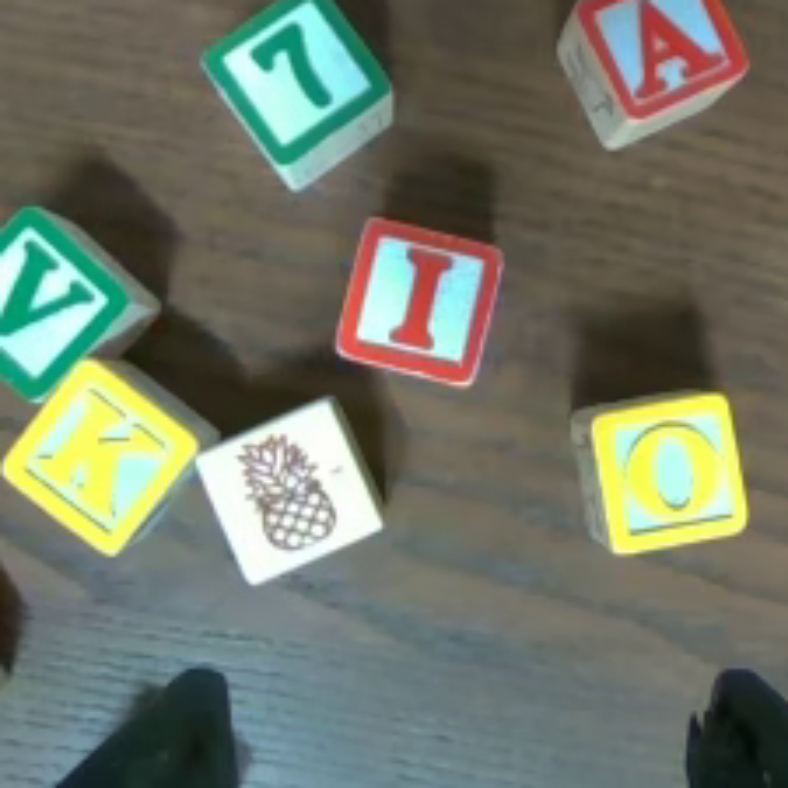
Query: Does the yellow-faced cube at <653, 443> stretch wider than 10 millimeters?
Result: yes
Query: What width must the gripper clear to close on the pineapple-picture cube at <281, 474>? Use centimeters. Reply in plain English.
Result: The estimated width of the pineapple-picture cube at <281, 474> is 3.0 centimeters.
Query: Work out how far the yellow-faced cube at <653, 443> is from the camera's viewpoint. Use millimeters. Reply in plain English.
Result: From the lens, the yellow-faced cube at <653, 443> is about 238 millimeters away.
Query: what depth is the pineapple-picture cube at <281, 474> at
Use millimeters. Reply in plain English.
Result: The pineapple-picture cube at <281, 474> sits 234 millimeters from the camera.
